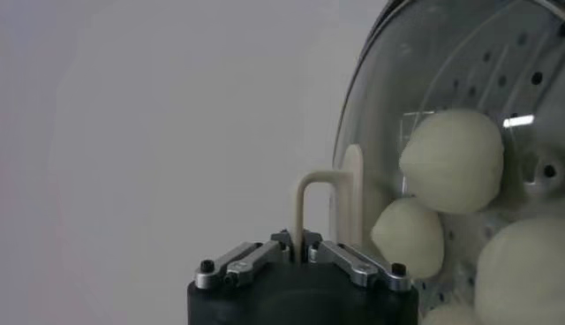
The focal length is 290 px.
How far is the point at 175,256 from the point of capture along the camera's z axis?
520 mm

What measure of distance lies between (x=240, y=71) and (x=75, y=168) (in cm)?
33.8

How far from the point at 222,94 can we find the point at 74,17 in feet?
0.950

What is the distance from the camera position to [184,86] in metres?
0.496

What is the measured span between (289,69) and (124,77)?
0.281 m

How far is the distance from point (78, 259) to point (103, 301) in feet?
0.289

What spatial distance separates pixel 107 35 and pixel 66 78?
4.01 inches

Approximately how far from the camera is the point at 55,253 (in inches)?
20.28

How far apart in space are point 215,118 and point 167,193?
0.163 m

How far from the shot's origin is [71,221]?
514 mm

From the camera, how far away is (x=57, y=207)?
0.514 m

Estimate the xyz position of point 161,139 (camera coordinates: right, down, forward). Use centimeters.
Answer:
(-21.8, -5.1, 52.2)

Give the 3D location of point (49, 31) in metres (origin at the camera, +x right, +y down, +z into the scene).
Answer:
(-0.400, -0.233, 0.496)

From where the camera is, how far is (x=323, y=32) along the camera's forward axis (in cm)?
50.3

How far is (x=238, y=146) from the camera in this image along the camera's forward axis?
51.2cm

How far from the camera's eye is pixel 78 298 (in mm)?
515

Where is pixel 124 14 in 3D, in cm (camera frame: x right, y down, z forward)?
(-27.0, -26.1, 49.4)

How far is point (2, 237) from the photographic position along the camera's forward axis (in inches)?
20.24
